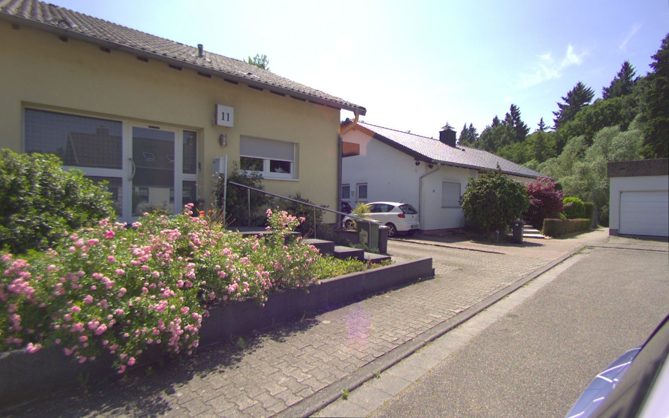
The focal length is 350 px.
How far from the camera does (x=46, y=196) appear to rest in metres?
3.72

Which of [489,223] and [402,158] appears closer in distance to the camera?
[489,223]

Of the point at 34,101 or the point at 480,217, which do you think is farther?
the point at 480,217

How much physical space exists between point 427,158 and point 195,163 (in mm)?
11506

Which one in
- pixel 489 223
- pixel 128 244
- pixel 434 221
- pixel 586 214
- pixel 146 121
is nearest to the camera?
pixel 128 244

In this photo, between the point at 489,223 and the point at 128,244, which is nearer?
the point at 128,244

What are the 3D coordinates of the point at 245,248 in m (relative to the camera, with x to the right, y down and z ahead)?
(-1.17, 0.59, 4.80)

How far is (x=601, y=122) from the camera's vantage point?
221ft

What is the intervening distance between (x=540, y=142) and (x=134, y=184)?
8902 cm

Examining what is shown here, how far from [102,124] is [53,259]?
4.55 metres

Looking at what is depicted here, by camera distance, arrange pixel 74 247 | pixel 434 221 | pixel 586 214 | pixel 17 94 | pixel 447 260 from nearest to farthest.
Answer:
pixel 74 247 → pixel 17 94 → pixel 447 260 → pixel 434 221 → pixel 586 214

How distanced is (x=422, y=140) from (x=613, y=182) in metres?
9.94

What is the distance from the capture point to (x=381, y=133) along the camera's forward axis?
1854cm

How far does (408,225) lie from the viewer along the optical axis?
1556 centimetres

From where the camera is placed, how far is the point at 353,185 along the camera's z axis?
21057mm

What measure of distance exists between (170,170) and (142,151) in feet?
2.20

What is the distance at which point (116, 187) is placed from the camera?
22.4ft

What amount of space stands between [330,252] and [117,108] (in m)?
4.73

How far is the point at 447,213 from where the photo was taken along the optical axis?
18.4m

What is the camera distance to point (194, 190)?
781 centimetres

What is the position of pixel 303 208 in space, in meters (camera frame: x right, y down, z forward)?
(-0.65, 0.09, 8.34)

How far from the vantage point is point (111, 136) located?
6762 millimetres

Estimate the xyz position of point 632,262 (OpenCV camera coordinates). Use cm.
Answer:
(861, 156, 984)
